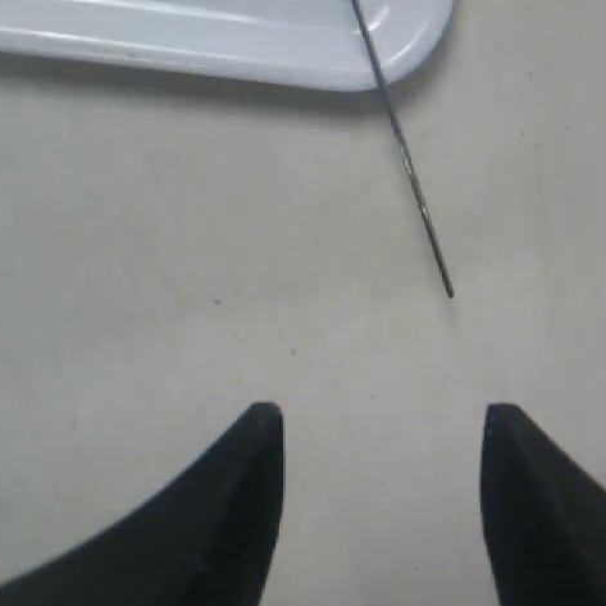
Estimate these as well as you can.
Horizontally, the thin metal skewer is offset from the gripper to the right.
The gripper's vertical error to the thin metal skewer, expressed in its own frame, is fourteen millimetres up.
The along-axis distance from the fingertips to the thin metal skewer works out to ninety-nine millimetres.
